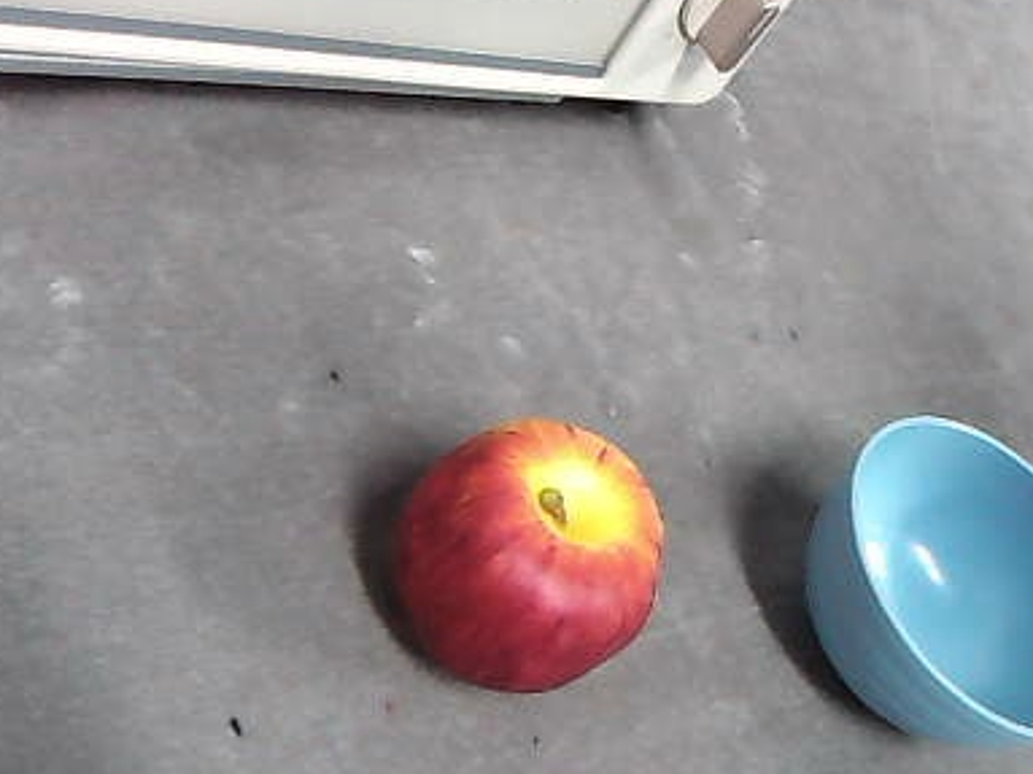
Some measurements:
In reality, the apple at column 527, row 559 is 3.0 inches wide.
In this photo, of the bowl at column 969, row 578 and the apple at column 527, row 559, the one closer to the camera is the apple.
